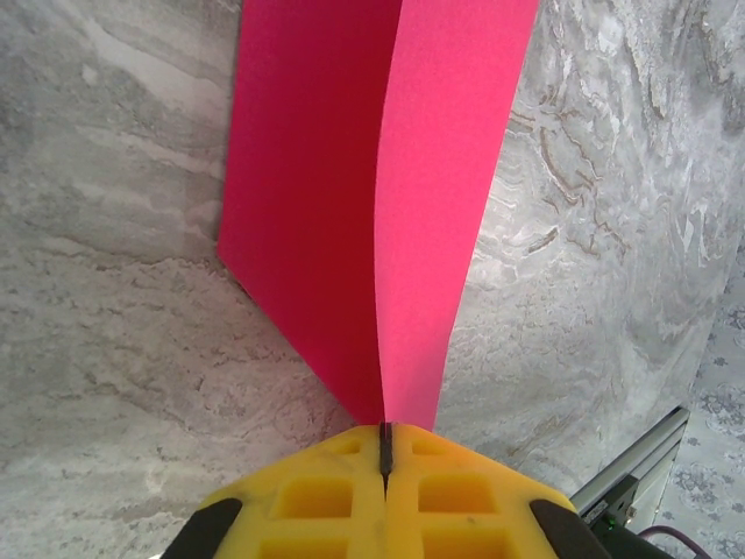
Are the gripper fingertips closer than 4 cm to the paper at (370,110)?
nope
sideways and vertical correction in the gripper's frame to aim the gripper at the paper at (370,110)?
left by 0.3 cm / up by 6.5 cm
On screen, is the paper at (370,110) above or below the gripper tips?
above
